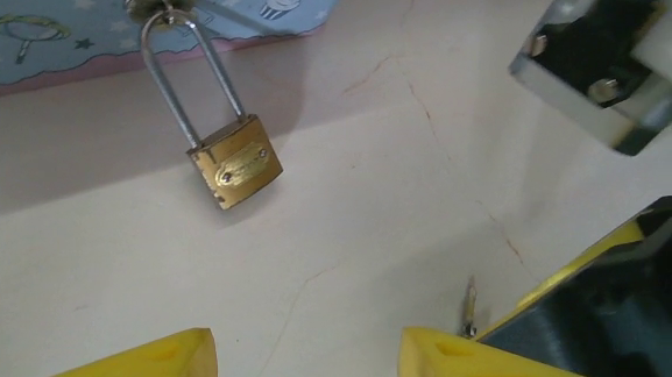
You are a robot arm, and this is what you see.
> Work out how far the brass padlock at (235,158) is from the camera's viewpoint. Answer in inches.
I'd estimate 6.7 inches.
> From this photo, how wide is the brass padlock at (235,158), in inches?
Just about 0.9 inches.
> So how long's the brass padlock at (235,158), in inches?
It's about 2.8 inches long.
